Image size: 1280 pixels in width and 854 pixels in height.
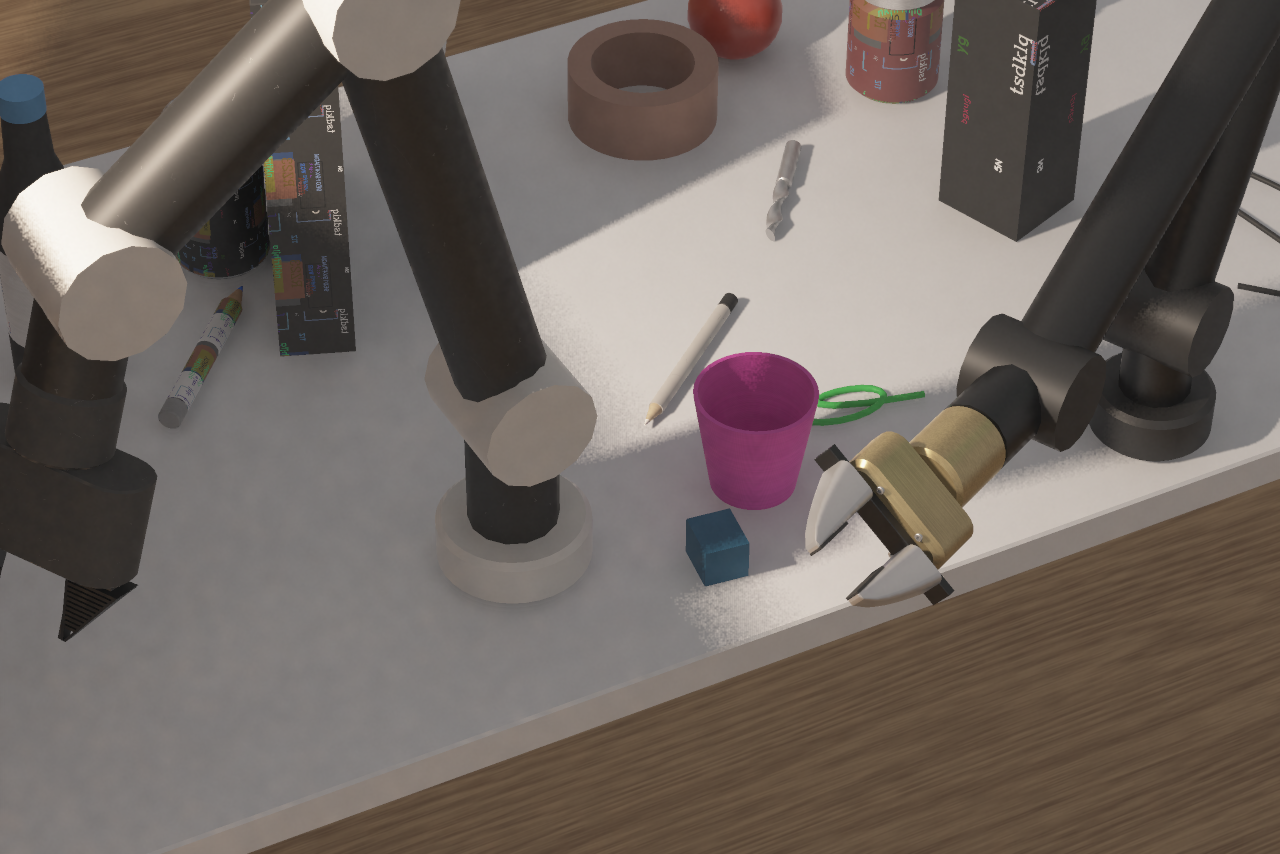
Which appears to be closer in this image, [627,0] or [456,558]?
[456,558]

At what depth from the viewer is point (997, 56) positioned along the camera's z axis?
2277mm

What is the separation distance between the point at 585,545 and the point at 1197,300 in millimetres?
417

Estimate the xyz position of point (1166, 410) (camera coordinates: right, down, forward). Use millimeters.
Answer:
(341, -11, 2170)

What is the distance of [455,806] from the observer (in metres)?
2.762

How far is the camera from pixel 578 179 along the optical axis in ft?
7.906

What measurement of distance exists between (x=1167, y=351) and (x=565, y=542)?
40.3cm

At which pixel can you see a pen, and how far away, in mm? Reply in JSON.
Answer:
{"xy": [691, 356], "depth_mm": 2247}

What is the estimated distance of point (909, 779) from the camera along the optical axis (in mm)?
2787

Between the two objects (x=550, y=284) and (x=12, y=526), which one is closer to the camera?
(x=12, y=526)

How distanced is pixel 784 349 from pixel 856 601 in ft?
1.470

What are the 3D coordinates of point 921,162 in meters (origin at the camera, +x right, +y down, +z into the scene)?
(0.204, -0.192, 2.427)

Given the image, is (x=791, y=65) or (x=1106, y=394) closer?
(x=1106, y=394)

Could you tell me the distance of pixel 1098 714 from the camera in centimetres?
284.4

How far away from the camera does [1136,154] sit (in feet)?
6.605

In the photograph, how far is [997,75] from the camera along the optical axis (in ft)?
7.500

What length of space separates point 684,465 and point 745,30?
1.447 ft

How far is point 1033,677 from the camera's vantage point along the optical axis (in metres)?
2.876
